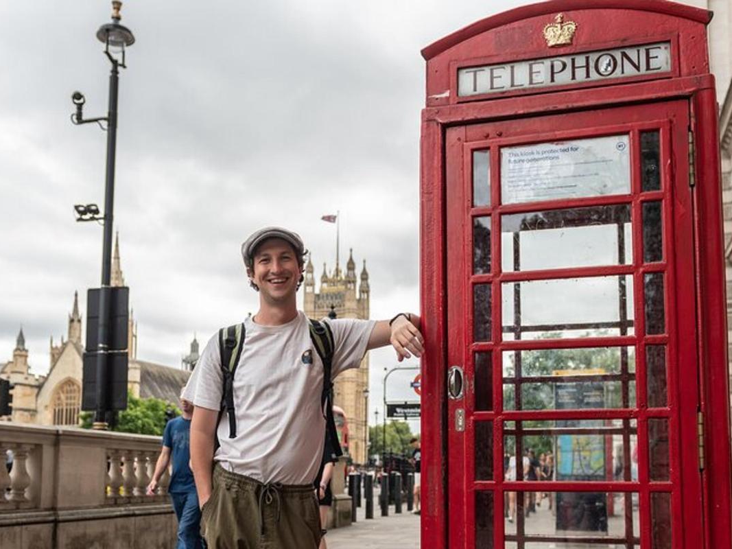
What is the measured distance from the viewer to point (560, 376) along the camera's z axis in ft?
15.1

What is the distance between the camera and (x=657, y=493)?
435 centimetres

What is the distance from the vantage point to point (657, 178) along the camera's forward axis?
4512mm

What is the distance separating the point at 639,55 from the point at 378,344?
171 centimetres

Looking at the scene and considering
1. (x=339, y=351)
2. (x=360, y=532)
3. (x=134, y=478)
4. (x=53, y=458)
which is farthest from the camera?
(x=360, y=532)

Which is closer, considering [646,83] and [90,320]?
[646,83]

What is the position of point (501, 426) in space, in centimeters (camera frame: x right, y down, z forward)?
(59, 66, 458)

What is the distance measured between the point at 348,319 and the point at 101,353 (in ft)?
31.1

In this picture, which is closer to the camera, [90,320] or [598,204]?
[598,204]

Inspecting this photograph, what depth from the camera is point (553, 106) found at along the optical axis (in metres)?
4.68

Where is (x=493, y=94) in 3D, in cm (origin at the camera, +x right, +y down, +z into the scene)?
(58, -82, 483)

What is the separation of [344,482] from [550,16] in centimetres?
1635

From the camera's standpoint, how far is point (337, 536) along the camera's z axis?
1662 cm

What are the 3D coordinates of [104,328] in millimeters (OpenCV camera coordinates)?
(-3328, 686, 13507)

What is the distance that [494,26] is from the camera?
488cm

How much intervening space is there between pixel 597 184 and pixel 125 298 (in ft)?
32.9

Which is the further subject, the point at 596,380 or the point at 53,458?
the point at 53,458

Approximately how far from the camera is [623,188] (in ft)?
15.0

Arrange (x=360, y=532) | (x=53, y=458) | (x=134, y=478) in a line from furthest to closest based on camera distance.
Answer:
(x=360, y=532)
(x=134, y=478)
(x=53, y=458)

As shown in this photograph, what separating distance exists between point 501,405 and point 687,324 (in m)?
0.85

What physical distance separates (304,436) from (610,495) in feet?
4.48

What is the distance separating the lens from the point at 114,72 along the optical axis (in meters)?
15.3

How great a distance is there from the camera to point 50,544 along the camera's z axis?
34.4 ft
